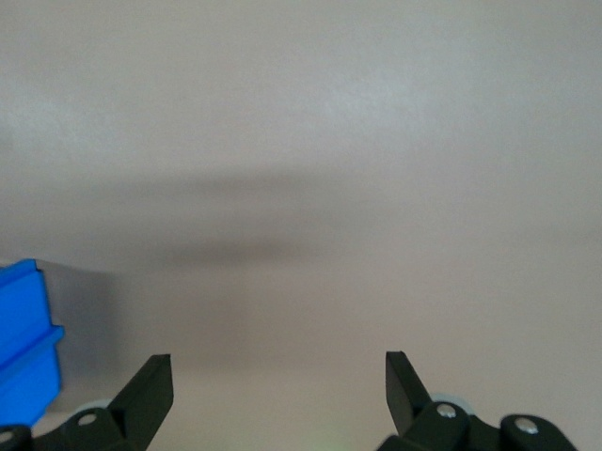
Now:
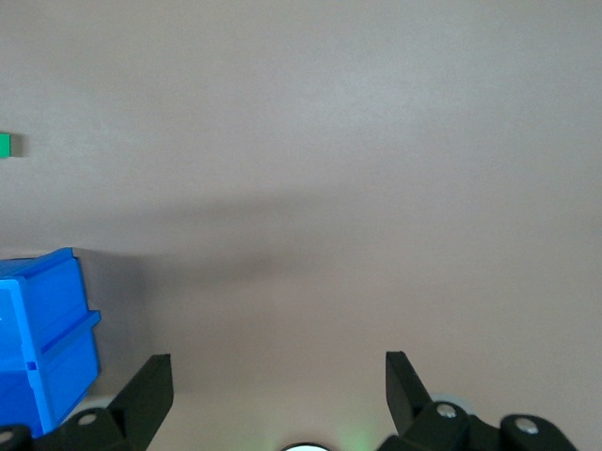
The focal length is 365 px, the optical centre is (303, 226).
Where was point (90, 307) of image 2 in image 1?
[54, 322]
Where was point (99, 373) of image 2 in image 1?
[60, 390]
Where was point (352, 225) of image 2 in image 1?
[333, 253]
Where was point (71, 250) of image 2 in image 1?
[34, 262]
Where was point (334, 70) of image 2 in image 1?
[322, 90]
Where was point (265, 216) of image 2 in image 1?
[242, 239]
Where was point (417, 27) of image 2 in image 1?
[414, 49]
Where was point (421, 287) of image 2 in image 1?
[403, 322]
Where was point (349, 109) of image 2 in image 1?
[337, 132]
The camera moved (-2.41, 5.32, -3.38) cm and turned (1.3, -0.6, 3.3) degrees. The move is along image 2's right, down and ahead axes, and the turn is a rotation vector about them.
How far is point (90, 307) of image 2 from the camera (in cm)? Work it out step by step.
In image 1: (54, 322)
Lens distortion: small
Without the rotation = (54, 322) rotated by (-1.3, 0.6, -3.3) degrees = (64, 344)
Disparity in y = 344 - 307 = 37 px
Pixels from centre = 344 - 226 = 118 px
Depth = (focal length * move down - pixels from centre * move ahead) / disparity = (365 * 5.32 - 118 * (-3.38)) / 37 = (1941.8 - (-398.84)) / 37 = 2340.64 / 37 = 63.3 cm
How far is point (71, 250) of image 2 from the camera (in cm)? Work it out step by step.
In image 1: (34, 262)
Lens distortion: small
Without the rotation = (34, 262) rotated by (-1.3, 0.6, -3.3) degrees = (42, 285)
Disparity in y = 285 - 250 = 35 px
Pixels from centre = 285 - 226 = 59 px
Depth = (focal length * move down - pixels from centre * move ahead) / disparity = (365 * 5.32 - 59 * (-3.38)) / 35 = (1941.8 - (-199.42)) / 35 = 2141.22 / 35 = 61.2 cm
